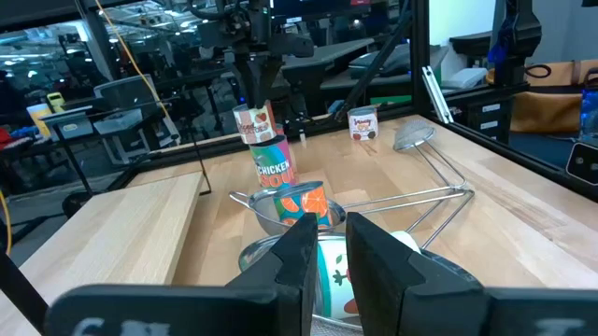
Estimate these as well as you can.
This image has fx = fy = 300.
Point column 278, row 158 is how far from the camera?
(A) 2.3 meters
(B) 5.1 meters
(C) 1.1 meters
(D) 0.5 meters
(D) 0.5 meters
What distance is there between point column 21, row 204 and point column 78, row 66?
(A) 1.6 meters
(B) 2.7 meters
(A) 1.6 meters
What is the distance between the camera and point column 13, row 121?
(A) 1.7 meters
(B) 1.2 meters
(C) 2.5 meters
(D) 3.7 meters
(C) 2.5 meters
